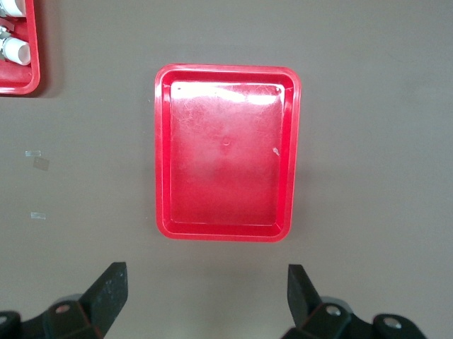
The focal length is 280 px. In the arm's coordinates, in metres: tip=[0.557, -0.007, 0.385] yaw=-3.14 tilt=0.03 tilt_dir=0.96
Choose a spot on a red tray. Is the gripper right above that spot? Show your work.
Red tray: at (226, 162)
Spot straight below the gripper: (224, 172)
Error right in the picture ≈ 0.004 m
Error up in the picture ≈ 0.020 m
Picture right, in the arm's axes = (cos(yaw), sin(yaw)) = (cos(-3.14), sin(-3.14)) = (-1.000, -0.002)
Picture up, in the arm's axes = (-sin(yaw), cos(yaw)) = (0.002, -1.000)
Move = error right · picture right + error up · picture up = 0.004 · (-1.000, -0.002) + 0.020 · (0.002, -1.000) = (-0.004, -0.020) m
Target = tip + move = (0.557, -0.007) + (-0.004, -0.020) = (0.553, -0.027) m
Length of the move = √((-0.004)² + (-0.020)²) = 0.02040 m
Lined up (within 0.02 m)? 0.02040 ≥ 0.02, so no
